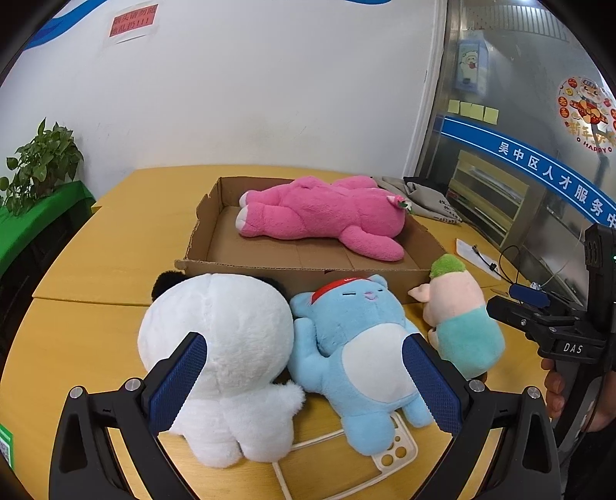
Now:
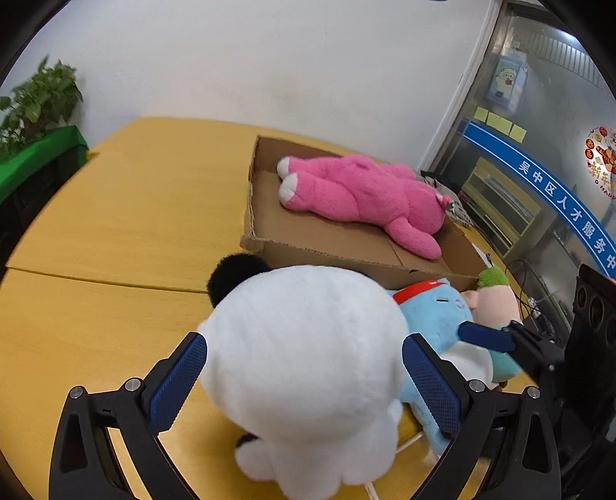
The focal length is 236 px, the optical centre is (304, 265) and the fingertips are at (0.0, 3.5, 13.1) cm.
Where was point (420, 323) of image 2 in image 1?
[323, 316]
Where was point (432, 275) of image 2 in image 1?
[360, 273]
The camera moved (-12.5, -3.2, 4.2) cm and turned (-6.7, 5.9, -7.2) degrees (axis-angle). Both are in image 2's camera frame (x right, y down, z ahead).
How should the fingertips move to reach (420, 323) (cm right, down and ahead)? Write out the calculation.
Same point in image 1: (323, 316)
Lens distortion: too large to triangulate
Depth ≈ 20.9 cm
Right of the camera ≈ 11.4 cm
Down from the camera ≈ 5.8 cm
From the fingertips = (right, down, depth) − fingertips = (11.4, 5.8, 20.9) − (0.0, 3.5, 13.1) = (11.4, 2.3, 7.8) cm
Is that point where the fingertips would close? no
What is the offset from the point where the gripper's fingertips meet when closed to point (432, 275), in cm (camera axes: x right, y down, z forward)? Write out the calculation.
Same point in image 1: (360, 273)
Lens distortion: too large to triangulate
Depth ≈ 27.3 cm
Right of the camera ≈ 16.4 cm
Down from the camera ≈ 1.4 cm
From the fingertips = (right, down, depth) − fingertips = (16.4, 1.4, 27.3) − (0.0, 3.5, 13.1) = (16.4, -2.1, 14.2) cm
Is that point where the fingertips would close? no
